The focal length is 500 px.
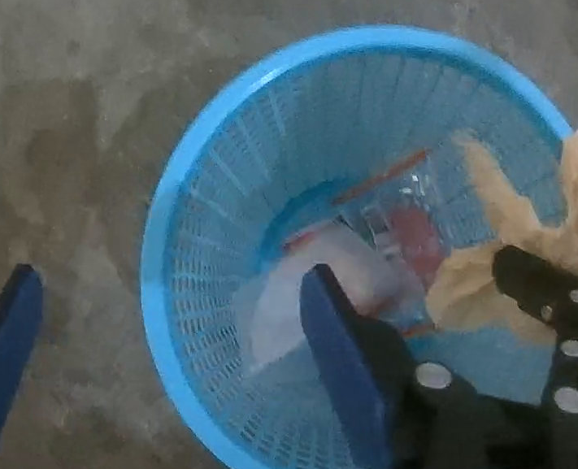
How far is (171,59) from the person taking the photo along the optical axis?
0.48 meters

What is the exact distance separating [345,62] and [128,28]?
0.32 meters

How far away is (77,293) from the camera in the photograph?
0.45m

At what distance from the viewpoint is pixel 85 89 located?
0.48 metres

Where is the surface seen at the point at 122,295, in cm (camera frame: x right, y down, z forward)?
(-15.5, 6.0, 45.3)

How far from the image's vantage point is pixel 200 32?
0.48 m

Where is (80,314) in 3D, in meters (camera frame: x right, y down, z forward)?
(-0.197, 0.083, 0.452)

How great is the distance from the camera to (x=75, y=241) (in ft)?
1.51

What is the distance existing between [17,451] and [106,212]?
0.911 ft

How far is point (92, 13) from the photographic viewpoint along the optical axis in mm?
487

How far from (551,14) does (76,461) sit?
27.18 inches

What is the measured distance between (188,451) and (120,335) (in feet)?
0.43

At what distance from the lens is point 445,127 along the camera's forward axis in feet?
1.03

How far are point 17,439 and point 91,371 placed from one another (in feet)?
0.40

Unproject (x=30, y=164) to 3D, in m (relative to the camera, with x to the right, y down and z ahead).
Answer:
(-0.269, -0.069, 0.469)

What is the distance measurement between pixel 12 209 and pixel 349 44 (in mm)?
390

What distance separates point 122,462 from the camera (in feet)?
1.43

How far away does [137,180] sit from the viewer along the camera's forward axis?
0.47m
